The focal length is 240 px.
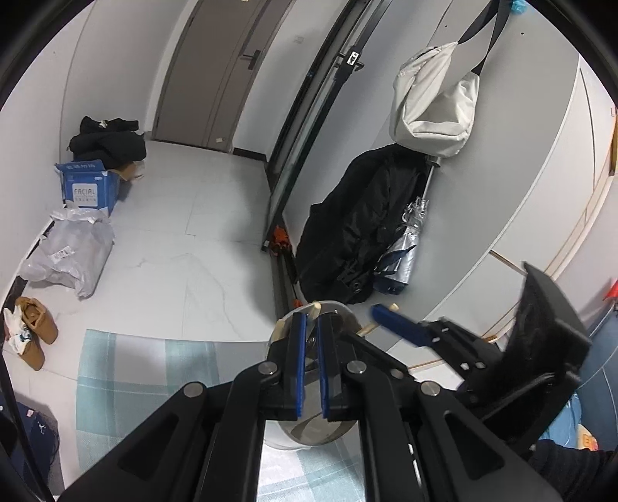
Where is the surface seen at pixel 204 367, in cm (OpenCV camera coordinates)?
(-13.6, 13.5, 27.0)

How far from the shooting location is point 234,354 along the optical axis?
0.304m

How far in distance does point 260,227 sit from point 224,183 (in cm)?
54.0

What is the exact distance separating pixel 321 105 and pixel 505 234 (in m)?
0.763

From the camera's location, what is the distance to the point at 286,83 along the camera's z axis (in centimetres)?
171.2

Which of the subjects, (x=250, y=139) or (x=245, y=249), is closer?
(x=245, y=249)

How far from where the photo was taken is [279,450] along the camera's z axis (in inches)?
8.87

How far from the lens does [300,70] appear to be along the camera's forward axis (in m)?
1.635

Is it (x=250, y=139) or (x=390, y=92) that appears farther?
(x=250, y=139)

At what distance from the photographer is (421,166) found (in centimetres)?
45.2

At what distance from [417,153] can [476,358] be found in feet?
1.525

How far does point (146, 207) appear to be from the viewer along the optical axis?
104.0cm

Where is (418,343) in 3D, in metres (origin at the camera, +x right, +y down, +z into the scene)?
(0.088, 0.063, 0.169)

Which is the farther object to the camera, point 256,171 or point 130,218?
point 256,171

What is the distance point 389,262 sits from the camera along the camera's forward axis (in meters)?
0.481

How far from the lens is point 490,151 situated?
0.329 m

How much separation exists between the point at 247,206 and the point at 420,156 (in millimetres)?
1184

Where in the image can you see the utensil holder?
(309, 421)
